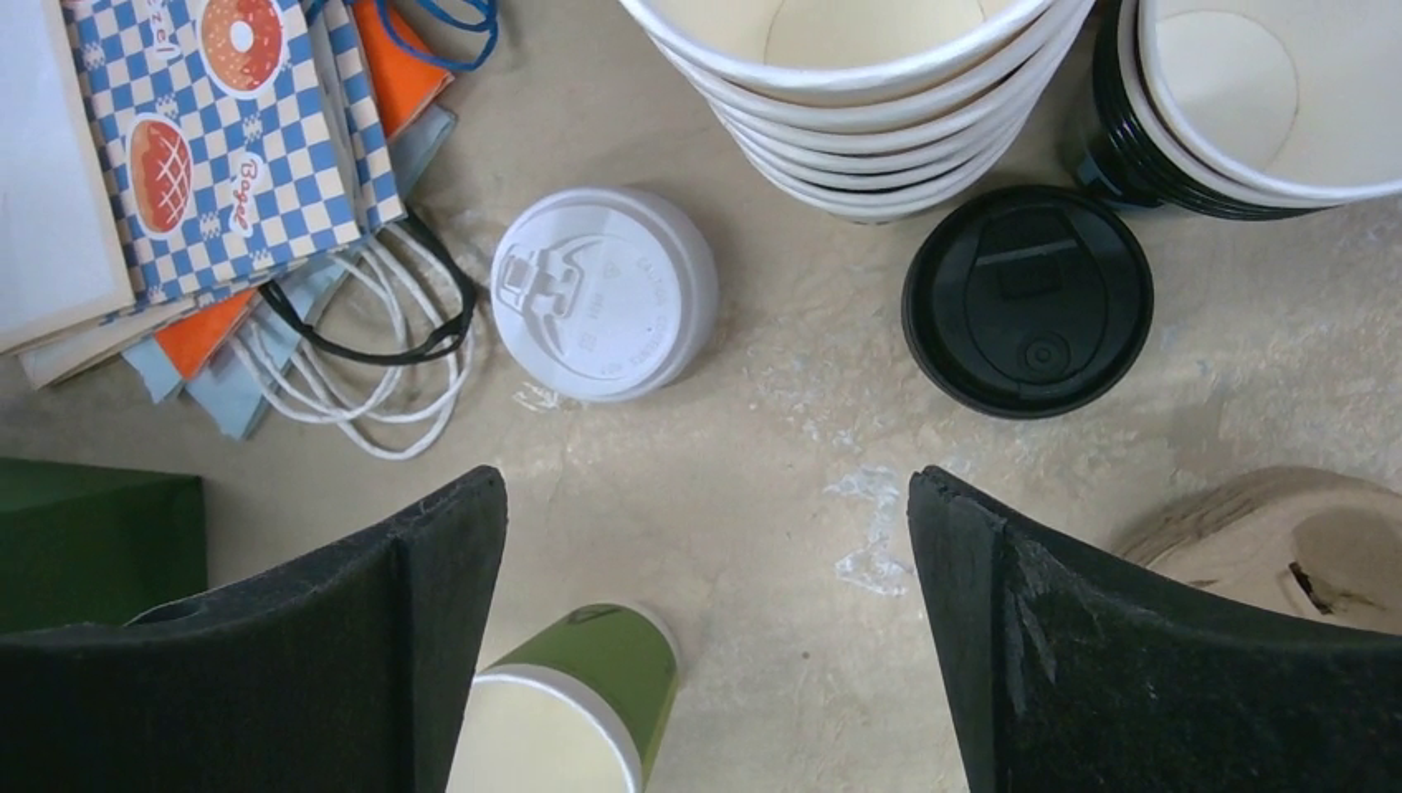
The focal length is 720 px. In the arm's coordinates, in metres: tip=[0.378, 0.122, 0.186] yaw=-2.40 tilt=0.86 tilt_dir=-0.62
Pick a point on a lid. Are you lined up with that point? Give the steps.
Lid: pixel (1029, 281)
Spot straight below the gripper: (805, 418)
Gap right in the image ≈ 0.085 m
Gap up in the image ≈ 0.055 m
Image right, in the arm's axes = (cos(yaw), sin(yaw)) = (cos(-2.40), sin(-2.40)) = (-0.737, -0.675)
Image up, in the arm's axes = (-sin(yaw), cos(yaw)) = (0.675, -0.737)
Move = gap right * image right + gap up * image up = 0.085 * (-0.737, -0.675) + 0.055 * (0.675, -0.737) = (-0.026, -0.098) m
New position = tip + move = (0.378, 0.122) + (-0.026, -0.098) = (0.352, 0.024) m
Distance to move = sqrt((-0.026)^2 + (-0.098)^2) = 0.101 m
Lined up (within 0.02 m)? 0.101 >= 0.02, so no
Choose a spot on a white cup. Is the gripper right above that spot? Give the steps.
White cup: pixel (1272, 73)
Spot straight below the gripper: (805, 418)
Gap right in the image ≈ 0.156 m
Gap up in the image ≈ 0.119 m
Image right, in the arm's axes = (cos(yaw), sin(yaw)) = (cos(-2.40), sin(-2.40)) = (-0.737, -0.675)
Image up, in the arm's axes = (-sin(yaw), cos(yaw)) = (0.675, -0.737)
Move = gap right * image right + gap up * image up = 0.156 * (-0.737, -0.675) + 0.119 * (0.675, -0.737) = (-0.035, -0.193) m
New position = tip + move = (0.378, 0.122) + (-0.035, -0.193) = (0.343, -0.071) m
Distance to move = sqrt((-0.035)^2 + (-0.193)^2) = 0.196 m
Lined up (within 0.02 m)? 0.196 >= 0.02, so no
